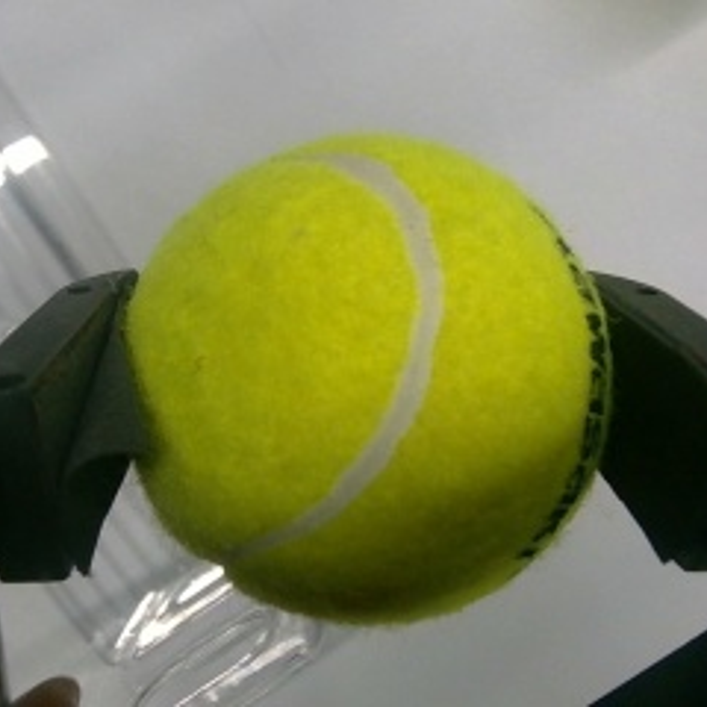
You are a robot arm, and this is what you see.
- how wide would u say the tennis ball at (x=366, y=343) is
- 6 cm
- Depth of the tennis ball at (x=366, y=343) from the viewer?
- 7 cm
